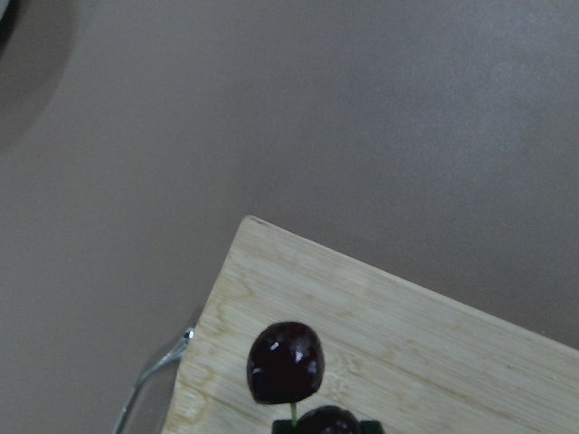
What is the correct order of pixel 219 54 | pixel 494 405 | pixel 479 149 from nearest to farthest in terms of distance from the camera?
pixel 494 405 < pixel 479 149 < pixel 219 54

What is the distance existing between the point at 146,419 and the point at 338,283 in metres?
0.121

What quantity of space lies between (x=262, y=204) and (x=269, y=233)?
0.083 feet

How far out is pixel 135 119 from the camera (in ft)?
0.792

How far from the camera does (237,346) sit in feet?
0.652

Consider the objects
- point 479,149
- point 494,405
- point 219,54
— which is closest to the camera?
point 494,405

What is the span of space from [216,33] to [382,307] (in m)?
0.179

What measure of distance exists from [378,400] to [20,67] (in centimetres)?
27.6

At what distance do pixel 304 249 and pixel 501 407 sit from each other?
4.41 inches

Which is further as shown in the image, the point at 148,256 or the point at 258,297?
the point at 148,256

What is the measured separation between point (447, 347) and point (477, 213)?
71 millimetres

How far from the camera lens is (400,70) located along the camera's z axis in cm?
23.2

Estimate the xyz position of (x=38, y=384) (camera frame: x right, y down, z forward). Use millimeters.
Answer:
(-135, 90, 223)

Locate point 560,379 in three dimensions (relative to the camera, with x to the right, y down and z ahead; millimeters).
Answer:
(119, 73, 184)

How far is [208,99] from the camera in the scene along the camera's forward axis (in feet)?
0.785

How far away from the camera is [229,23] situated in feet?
0.804

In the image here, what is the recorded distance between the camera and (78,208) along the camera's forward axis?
236mm

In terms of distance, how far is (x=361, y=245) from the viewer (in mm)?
218

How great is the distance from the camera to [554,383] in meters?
0.184

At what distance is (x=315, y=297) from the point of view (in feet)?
0.653

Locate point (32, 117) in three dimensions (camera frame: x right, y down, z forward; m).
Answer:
(-0.153, -0.059, 0.247)

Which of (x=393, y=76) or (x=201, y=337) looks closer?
(x=201, y=337)

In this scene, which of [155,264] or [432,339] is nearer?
[432,339]
